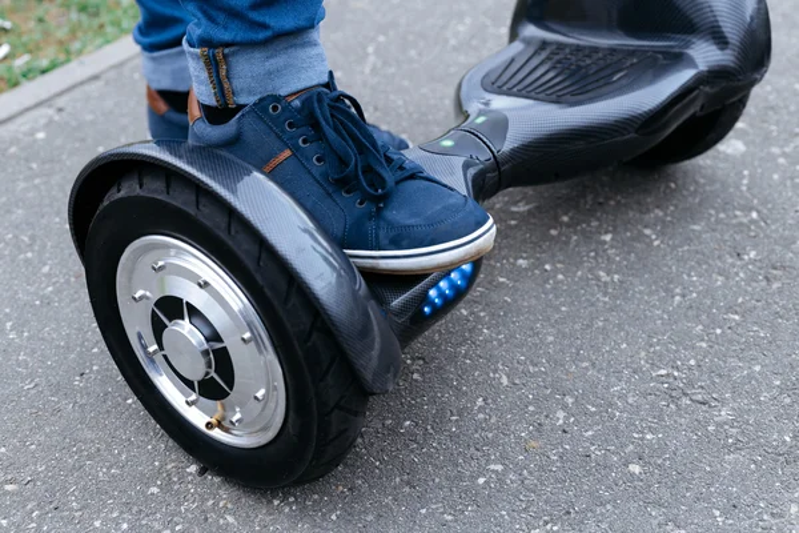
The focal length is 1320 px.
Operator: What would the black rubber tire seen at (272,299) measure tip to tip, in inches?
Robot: 10.6 inches
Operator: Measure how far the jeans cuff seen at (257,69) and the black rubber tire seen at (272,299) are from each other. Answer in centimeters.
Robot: 20.7 centimeters
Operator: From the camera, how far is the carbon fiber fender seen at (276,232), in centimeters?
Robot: 96.6 centimeters
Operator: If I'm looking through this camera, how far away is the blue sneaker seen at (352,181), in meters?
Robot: 1.055 meters
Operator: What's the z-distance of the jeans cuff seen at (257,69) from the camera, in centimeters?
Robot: 106.5 centimeters
